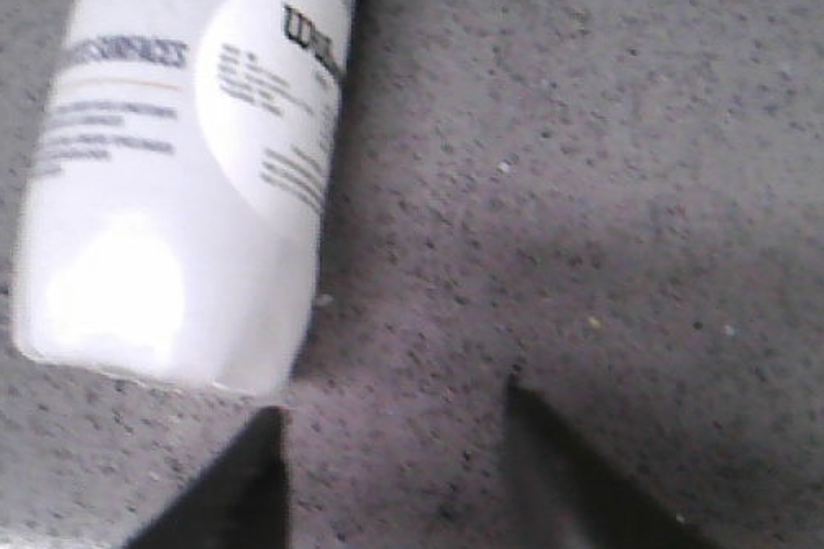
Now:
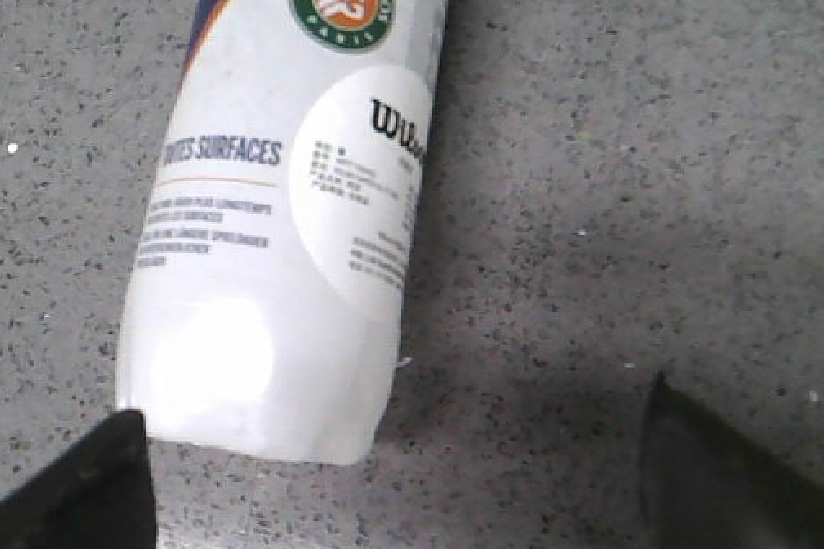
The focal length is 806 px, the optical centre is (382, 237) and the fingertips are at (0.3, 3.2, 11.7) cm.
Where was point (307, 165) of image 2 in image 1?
[214, 68]
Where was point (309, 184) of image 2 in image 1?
[217, 89]
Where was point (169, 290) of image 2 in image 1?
[66, 199]
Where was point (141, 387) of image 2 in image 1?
[38, 307]
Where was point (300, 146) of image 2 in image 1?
[207, 48]
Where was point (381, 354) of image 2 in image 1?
[297, 276]
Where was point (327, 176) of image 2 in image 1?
[236, 82]
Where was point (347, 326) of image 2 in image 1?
[258, 241]
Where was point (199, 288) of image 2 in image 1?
[98, 197]
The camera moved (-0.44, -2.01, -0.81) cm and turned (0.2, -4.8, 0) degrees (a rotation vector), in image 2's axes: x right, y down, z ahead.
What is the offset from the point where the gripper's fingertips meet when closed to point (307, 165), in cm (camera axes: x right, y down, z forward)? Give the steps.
In image 1: (214, 68)
Lens distortion: small
With the camera's turn undone = (214, 68) rotated by (-0.2, 4.8, 0) degrees = (284, 73)
Disparity in y = 73 - 165 = -92 px
Pixels from centre = 73 - 237 = -164 px
Depth = (focal length · move down - pixels from centre · move ahead) / disparity = (806 · (-2.01) - (-164) · (-0.81)) / (-92) = (-1620.06 - 132.84) / (-92) = -1752.9 / (-92) = 19.1 cm
Right of the camera = (x - centre x) · depth / focal length = (307 - 382) · 19.1 / 806 = -1.8 cm
Down from the camera = (y - centre y) · depth / focal length = (165 - 237) · 19.1 / 806 = -1.7 cm
From the fingertips = (right, down, depth) - fingertips = (-1.8, -1.7, 19.1) - (0.3, 3.2, 11.7) = (-2.1, -4.9, 7.4) cm
Would closing now pinch that exact spot? no
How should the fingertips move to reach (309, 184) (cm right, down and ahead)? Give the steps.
In image 1: (217, 89)
Lens distortion: small
With the camera's turn undone = (217, 89) rotated by (-0.2, 4.8, 0) degrees = (286, 94)
Disparity in y = 94 - 184 = -90 px
Pixels from centre = 94 - 237 = -143 px
Depth = (focal length · move down - pixels from centre · move ahead) / disparity = (806 · (-2.01) - (-143) · (-0.81)) / (-90) = (-1620.06 - 115.83) / (-90) = -1735.89 / (-90) = 19.3 cm
Right of the camera = (x - centre x) · depth / focal length = (309 - 382) · 19.3 / 806 = -1.7 cm
Down from the camera = (y - centre y) · depth / focal length = (184 - 237) · 19.3 / 806 = -1.3 cm
From the fingertips = (right, down, depth) - fingertips = (-1.7, -1.3, 19.3) - (0.3, 3.2, 11.7) = (-2.0, -4.5, 7.6) cm
Would closing now pinch that exact spot? no
